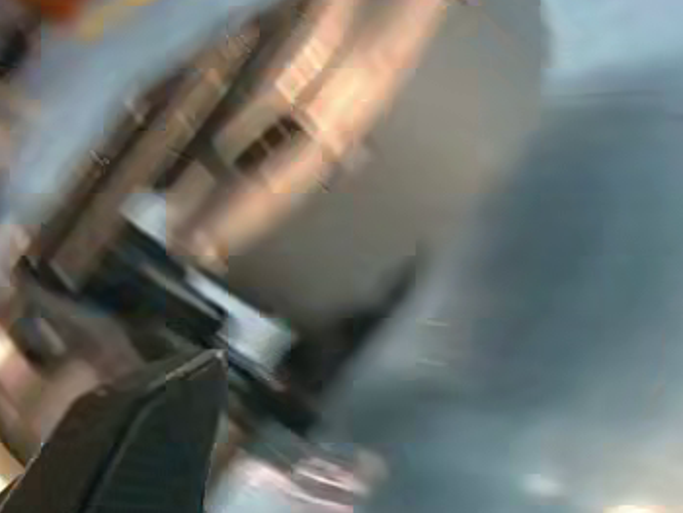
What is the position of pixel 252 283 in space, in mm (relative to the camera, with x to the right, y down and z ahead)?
(-16, 5, 142)

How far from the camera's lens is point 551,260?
0.207 metres

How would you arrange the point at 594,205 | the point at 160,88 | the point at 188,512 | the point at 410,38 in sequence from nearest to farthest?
the point at 188,512
the point at 410,38
the point at 160,88
the point at 594,205

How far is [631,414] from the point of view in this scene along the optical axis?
168 mm

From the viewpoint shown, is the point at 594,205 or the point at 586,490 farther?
the point at 594,205

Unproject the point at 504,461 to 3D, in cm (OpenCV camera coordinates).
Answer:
(4.1, 5.2, 19.0)

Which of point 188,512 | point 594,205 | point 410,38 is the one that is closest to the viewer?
point 188,512

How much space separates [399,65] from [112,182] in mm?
63

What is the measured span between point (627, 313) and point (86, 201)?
0.123 metres

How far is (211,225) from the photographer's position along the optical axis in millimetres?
143

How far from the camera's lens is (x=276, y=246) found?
0.134 metres

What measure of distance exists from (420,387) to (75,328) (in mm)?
104

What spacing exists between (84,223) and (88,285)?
0.013m

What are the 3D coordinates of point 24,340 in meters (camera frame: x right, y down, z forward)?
(-0.065, 0.018, 0.164)

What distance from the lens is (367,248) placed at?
137mm

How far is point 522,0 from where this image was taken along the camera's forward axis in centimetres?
14.2

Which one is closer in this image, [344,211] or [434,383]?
[344,211]

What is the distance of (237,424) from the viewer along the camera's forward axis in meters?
0.162

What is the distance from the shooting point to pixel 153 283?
0.543 ft

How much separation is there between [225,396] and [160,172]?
60mm

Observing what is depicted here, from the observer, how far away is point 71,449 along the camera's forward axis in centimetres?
7.4

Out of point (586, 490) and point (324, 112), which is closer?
point (324, 112)

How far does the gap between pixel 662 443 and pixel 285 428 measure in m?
0.081
